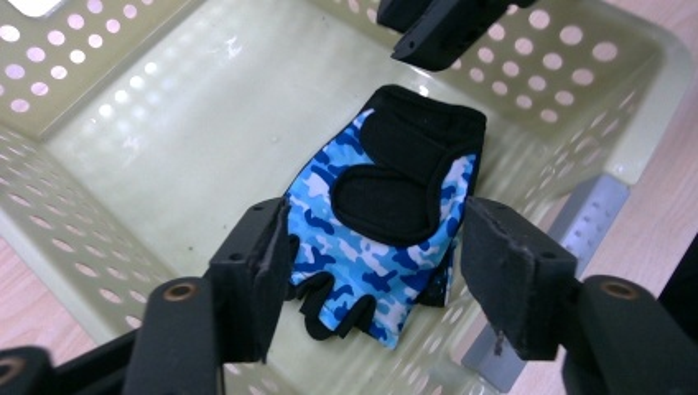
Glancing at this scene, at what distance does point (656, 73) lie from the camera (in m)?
0.129

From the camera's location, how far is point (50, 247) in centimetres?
12.7

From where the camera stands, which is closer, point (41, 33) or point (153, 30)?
point (41, 33)

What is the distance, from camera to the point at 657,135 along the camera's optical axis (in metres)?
0.120

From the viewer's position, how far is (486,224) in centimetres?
8.8

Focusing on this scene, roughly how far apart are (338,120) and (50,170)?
0.552 feet

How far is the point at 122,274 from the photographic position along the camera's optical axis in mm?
151

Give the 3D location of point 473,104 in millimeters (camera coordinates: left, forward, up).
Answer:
(-77, 220, 58)

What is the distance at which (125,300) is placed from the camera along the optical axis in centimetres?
13.3

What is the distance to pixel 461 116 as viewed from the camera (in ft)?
0.660

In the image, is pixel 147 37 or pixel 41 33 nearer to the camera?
pixel 41 33

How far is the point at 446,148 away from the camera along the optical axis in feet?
0.584

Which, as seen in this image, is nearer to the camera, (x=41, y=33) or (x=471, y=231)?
(x=471, y=231)

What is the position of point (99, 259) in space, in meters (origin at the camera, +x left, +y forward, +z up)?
(0.103, 0.147, -0.025)

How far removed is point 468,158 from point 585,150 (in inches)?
1.89

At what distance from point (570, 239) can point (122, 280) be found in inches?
6.55

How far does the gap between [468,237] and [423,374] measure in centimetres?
7.4

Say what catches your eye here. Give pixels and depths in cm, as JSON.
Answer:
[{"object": "basket", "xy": [624, 124], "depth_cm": 12.7}, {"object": "glove", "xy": [387, 190], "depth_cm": 18.2}]
